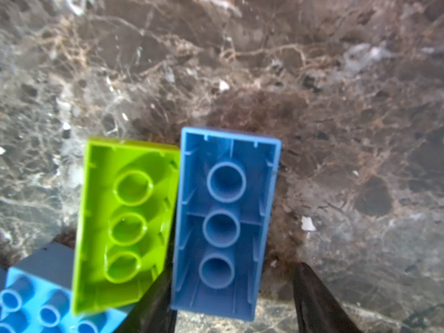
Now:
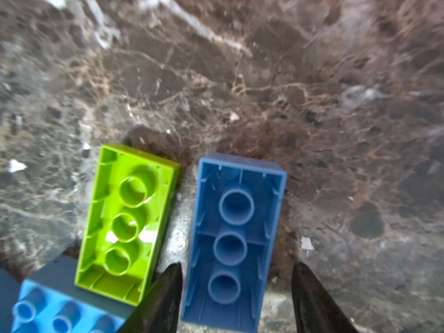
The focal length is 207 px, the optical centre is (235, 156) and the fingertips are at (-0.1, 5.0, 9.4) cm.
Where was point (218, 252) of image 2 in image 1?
[209, 233]
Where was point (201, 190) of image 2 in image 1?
[186, 164]
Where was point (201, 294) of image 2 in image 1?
[193, 279]
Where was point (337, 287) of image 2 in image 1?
[342, 269]
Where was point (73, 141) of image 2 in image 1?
[51, 121]
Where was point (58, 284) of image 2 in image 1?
[45, 272]
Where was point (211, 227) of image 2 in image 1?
[202, 207]
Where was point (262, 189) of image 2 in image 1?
[256, 162]
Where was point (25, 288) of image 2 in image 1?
[10, 276]
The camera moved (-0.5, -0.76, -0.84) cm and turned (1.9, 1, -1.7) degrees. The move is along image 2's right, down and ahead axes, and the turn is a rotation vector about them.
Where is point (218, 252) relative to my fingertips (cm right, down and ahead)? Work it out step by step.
In image 1: (209, 233)
Lens distortion: small
With the camera's turn undone = (209, 233) rotated by (-1.9, -1, 1.7) degrees = (203, 240)
Disparity in x = 203 - 218 = -15 px
Pixels from centre = 203 - 235 = -32 px
Depth = (focal length * move right - pixels from centre * move ahead) / disparity = (207 * (-0.5) - (-32) * (-0.84)) / (-15) = (-103.5 - 26.88) / (-15) = -130.38 / (-15) = 8.7 cm
Right of the camera ~ -0.7 cm
Down from the camera ~ 3.8 cm
Offset = (right, down, depth) - fingertips = (-0.7, 3.8, 8.7) - (-0.1, 5.0, 9.4) = (-0.6, -1.2, -0.7) cm
Is that point where the fingertips would close? maybe
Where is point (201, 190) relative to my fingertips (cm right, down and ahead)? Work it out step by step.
In image 1: (186, 164)
Lens distortion: small, but non-square pixels can throw off triangulation
Estimated depth ~ 7.8 cm
Right of the camera = (x - centre x) * depth / focal length = (201 - 235) * 7.8 / 207 = -1.3 cm
Down from the camera = (y - centre y) * depth / focal length = (190 - 156) * 7.8 / 207 = 1.3 cm
Offset = (right, down, depth) - fingertips = (-1.3, 1.3, 7.8) - (-0.1, 5.0, 9.4) = (-1.2, -3.7, -1.6) cm
Is that point where the fingertips would close? no
